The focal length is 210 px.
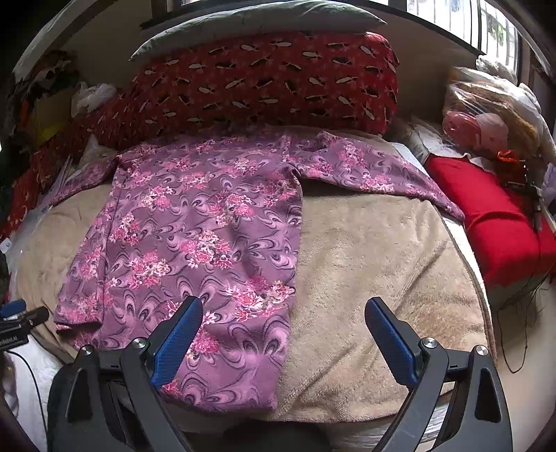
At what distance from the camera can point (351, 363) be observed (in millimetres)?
162

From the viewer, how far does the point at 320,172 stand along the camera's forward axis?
29.9 cm

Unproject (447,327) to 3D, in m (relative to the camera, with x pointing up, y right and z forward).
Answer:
(-0.099, 0.182, 0.167)

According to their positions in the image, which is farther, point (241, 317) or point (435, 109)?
point (435, 109)

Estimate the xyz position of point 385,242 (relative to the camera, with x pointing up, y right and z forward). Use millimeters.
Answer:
(-7, 127, 241)

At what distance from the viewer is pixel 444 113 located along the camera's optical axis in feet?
1.568

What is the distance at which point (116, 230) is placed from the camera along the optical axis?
0.783ft

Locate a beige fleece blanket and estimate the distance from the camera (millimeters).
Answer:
(375, 278), 213 millimeters

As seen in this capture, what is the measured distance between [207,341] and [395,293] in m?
0.194

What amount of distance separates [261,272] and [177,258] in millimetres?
103

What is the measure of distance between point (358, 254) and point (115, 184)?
16.71 inches

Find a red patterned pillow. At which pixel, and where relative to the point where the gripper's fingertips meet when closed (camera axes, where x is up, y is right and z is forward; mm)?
(264, 80), offset (412, -42, 284)

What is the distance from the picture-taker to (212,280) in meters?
0.212

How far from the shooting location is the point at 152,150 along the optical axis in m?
0.390

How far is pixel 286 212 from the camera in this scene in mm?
274

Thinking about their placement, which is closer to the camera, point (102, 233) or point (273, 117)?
point (102, 233)

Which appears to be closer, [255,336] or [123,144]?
[255,336]

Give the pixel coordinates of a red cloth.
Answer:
(497, 215)

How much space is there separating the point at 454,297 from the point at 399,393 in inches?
4.98

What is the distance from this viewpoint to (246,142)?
39.6 cm
